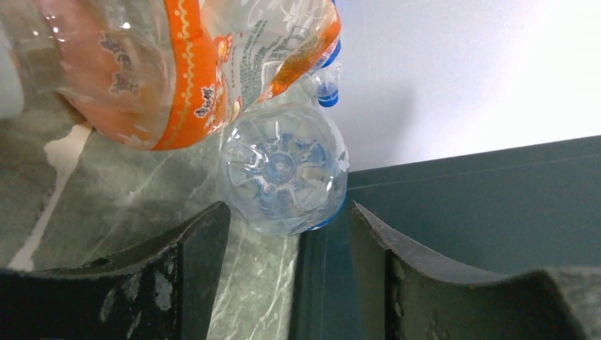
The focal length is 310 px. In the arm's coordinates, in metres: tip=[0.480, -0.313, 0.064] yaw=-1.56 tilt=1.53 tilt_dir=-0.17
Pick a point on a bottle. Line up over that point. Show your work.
Bottle: pixel (153, 63)
Where the gripper would land: (201, 214)
Offset right in the image ≈ -0.092 m
Offset up in the image ≈ 0.002 m
Image right, in the arm's axes = (cos(yaw), sin(yaw)) = (cos(-1.56), sin(-1.56)) = (0.011, -1.000)
Image up, in the arm's axes = (-sin(yaw), cos(yaw)) = (1.000, 0.011)
Move = offset right × image right + offset up × image up = -0.092 × (0.011, -1.000) + 0.002 × (1.000, 0.011) = (0.001, 0.092) m
Goal = tip + move = (0.480, -0.313) + (0.001, 0.092) = (0.481, -0.221) m
Length of the move = √(0.001² + 0.092²) = 0.092 m
Lined up already (within 0.02 m)? 0.092 ≥ 0.02, so no
